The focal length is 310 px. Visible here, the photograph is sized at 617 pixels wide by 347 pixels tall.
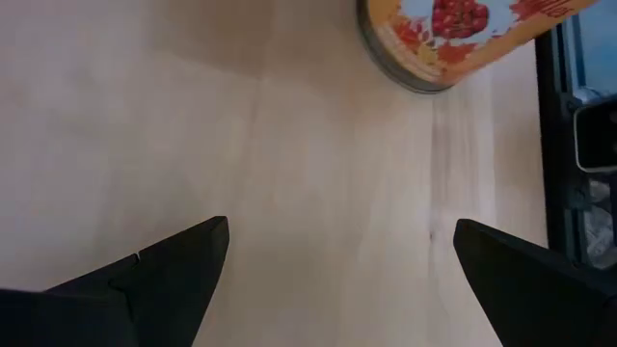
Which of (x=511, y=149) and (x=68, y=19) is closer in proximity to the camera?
(x=68, y=19)

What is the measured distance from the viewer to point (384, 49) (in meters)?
0.16

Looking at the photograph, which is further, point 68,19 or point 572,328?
point 68,19

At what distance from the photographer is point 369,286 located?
14.3 cm

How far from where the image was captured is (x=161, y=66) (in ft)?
0.41

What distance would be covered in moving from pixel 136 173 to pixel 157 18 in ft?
0.21

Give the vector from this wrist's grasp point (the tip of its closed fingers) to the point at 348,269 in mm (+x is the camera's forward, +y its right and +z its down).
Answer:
(31, 7, 23)

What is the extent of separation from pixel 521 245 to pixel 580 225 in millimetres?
162

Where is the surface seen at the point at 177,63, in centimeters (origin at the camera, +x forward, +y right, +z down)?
(12.8, -5.5, -4.7)

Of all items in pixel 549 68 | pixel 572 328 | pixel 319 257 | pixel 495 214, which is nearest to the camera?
pixel 572 328

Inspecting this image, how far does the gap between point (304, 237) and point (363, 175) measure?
0.139 feet

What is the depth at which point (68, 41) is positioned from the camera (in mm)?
114

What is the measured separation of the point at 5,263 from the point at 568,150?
0.29 m

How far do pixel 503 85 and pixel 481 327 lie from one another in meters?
0.15

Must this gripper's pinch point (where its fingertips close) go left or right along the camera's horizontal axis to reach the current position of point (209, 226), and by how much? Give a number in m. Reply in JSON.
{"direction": "left", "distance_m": 0.041}

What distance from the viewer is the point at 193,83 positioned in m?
0.13

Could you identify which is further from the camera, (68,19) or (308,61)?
(308,61)

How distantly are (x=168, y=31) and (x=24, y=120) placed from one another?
2.40 inches

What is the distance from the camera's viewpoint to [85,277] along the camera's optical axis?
64 mm

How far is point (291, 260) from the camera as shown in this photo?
131mm

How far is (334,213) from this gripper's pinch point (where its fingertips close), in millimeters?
33

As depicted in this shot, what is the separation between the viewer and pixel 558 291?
6.6 centimetres

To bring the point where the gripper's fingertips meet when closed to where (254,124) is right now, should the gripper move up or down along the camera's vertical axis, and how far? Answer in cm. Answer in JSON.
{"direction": "up", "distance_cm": 4.2}

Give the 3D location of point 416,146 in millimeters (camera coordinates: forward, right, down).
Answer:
(168, 57, -16)

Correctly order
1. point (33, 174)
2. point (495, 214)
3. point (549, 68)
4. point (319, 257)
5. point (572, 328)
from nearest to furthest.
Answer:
point (572, 328) → point (33, 174) → point (319, 257) → point (495, 214) → point (549, 68)

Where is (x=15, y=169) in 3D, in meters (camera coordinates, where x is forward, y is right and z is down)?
(0.102, -0.098, -0.002)

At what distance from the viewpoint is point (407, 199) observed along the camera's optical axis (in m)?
0.16
